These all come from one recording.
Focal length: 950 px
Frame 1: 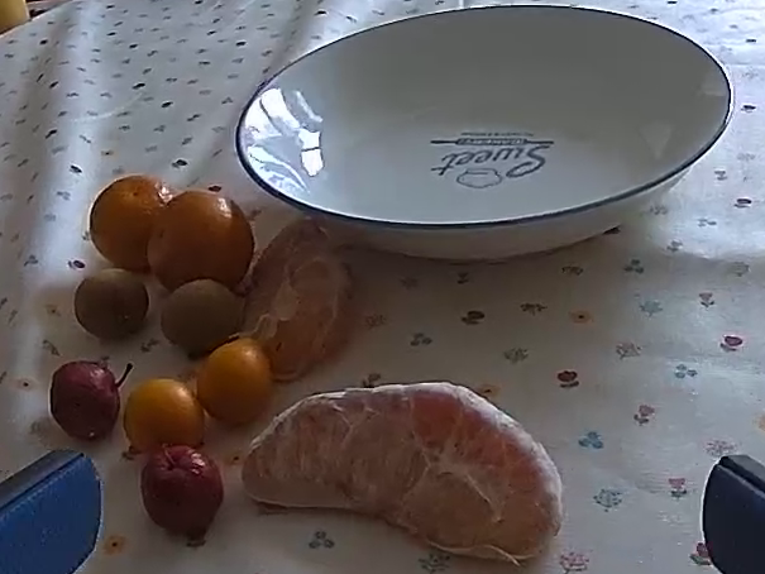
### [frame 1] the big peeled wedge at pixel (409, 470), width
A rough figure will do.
Approx. 4 cm

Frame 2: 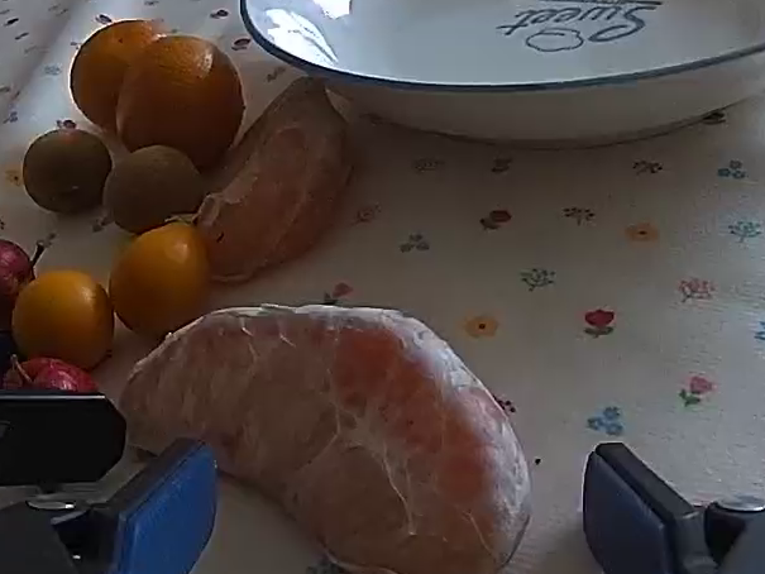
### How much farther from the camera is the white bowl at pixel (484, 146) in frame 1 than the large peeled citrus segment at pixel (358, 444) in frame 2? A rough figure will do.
26 cm

